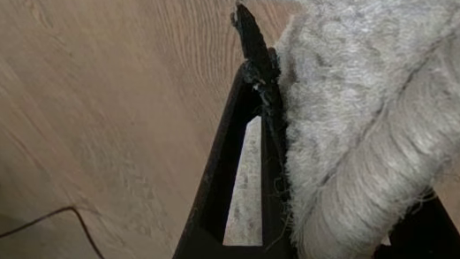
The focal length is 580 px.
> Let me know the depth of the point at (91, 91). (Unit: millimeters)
About 742 mm
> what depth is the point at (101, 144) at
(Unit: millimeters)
About 855 mm
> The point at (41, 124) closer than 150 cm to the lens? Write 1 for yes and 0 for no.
1
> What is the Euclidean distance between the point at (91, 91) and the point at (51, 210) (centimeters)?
About 50.7 cm
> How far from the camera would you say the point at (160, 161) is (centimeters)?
About 82.2 cm
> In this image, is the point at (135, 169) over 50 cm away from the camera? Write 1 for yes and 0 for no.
1
